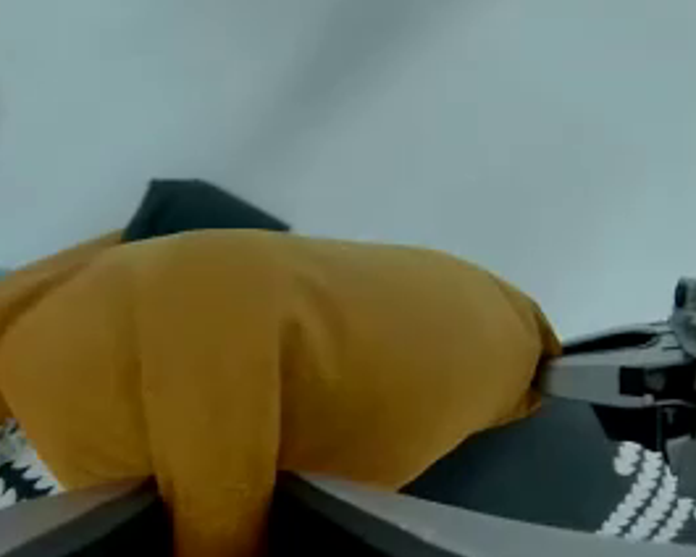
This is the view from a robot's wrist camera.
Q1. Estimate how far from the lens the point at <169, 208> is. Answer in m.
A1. 0.52 metres.

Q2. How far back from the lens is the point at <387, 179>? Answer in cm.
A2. 53 centimetres.

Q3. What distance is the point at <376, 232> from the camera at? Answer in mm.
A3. 556 millimetres.

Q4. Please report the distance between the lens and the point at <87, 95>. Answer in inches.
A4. 20 inches.

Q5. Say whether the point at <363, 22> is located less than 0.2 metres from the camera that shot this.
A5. No.

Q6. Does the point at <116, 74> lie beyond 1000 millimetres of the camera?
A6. No.

